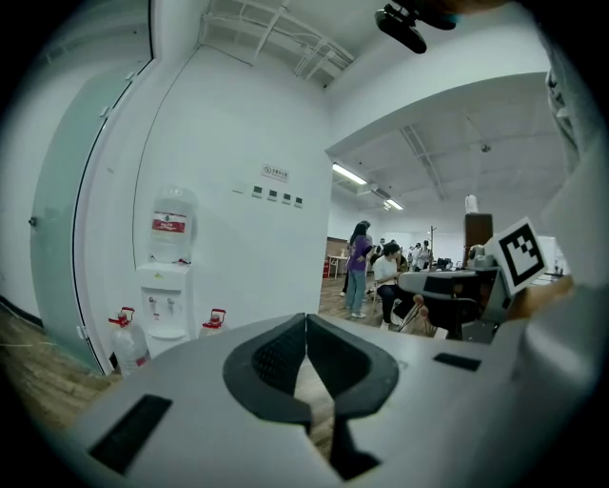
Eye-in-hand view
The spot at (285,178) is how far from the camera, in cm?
127.4 centimeters
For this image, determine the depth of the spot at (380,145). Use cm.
285.6 centimeters
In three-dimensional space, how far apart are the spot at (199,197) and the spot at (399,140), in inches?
154.8 inches
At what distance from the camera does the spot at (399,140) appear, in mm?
2516 millimeters
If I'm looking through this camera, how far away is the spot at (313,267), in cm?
149.0 centimeters
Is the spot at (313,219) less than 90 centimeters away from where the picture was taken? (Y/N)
N
